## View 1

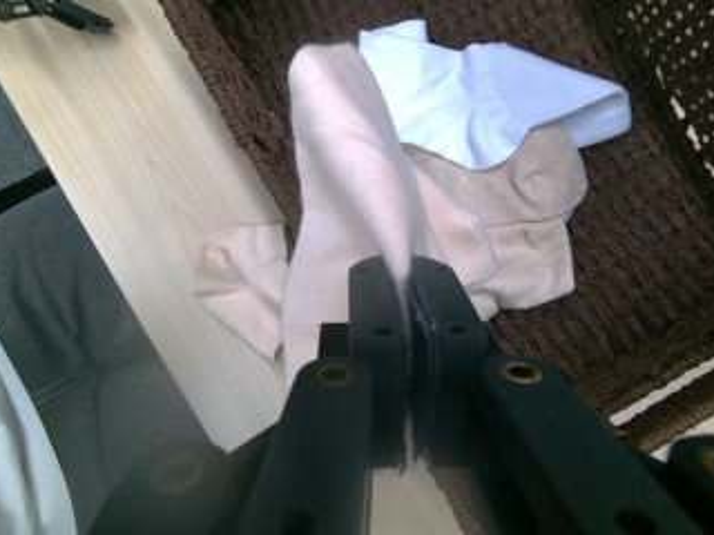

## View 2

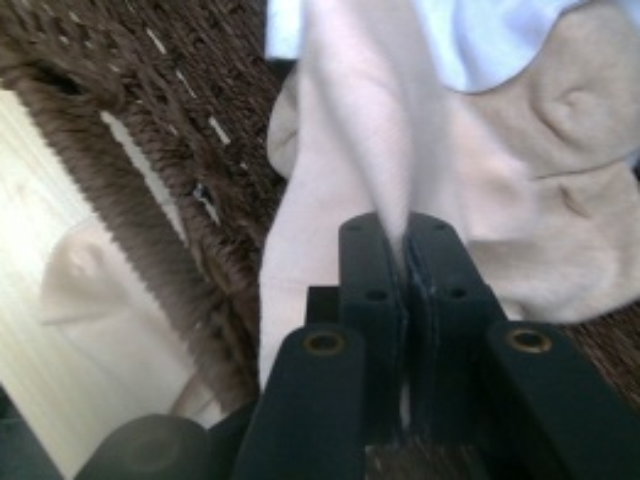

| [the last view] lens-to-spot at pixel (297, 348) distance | 2.8 inches. |
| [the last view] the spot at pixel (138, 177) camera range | 6.4 inches. |
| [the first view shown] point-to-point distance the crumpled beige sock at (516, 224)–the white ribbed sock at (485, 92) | 3.6 inches. |
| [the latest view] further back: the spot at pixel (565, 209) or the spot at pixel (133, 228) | The spot at pixel (565, 209). |
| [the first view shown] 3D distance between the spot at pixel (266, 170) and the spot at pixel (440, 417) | 7.6 inches. |
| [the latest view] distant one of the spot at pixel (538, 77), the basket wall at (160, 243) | The spot at pixel (538, 77). |
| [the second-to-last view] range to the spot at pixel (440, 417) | 3.2 inches. |
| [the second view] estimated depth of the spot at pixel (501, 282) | 7.4 inches. |
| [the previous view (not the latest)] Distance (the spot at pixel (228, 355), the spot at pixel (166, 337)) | 2.0 inches. |
